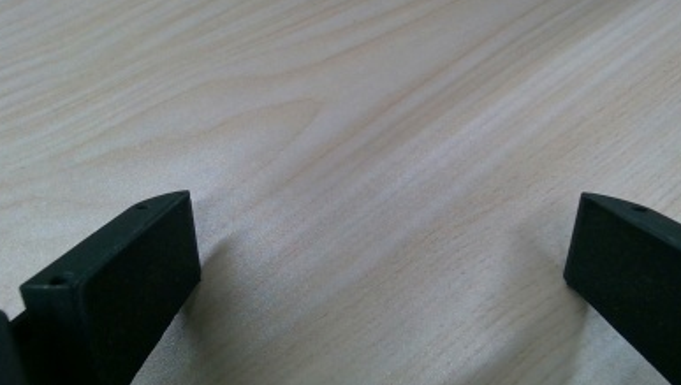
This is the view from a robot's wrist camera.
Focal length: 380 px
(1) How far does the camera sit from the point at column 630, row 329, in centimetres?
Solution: 8.2 centimetres
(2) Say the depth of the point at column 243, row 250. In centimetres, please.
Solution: 14.4 centimetres
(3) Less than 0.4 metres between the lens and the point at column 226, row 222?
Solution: yep
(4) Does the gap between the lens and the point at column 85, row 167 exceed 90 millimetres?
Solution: yep
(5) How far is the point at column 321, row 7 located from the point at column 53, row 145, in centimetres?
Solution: 14.7 centimetres
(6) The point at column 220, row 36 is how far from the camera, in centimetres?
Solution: 19.9 centimetres
